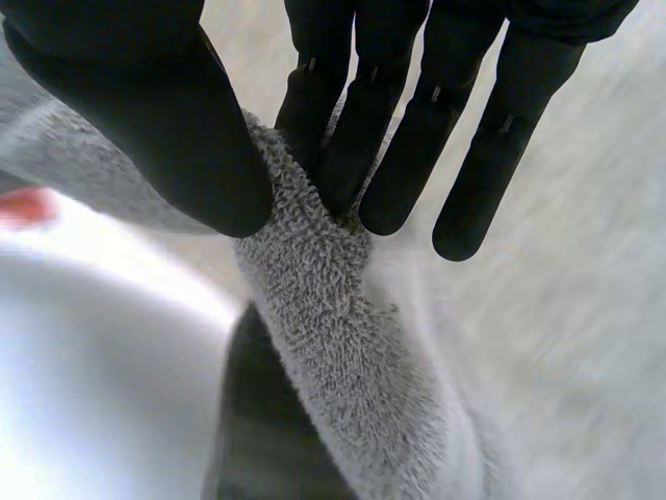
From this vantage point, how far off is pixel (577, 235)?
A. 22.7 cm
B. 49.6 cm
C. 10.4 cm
B.

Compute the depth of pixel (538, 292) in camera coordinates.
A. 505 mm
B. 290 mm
A.

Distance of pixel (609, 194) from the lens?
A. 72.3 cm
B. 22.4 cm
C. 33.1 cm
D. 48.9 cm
D.

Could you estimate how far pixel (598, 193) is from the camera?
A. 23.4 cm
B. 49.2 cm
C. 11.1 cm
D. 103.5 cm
B.

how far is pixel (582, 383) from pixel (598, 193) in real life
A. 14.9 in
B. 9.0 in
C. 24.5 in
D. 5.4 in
B.

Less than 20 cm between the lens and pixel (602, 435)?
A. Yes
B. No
B.

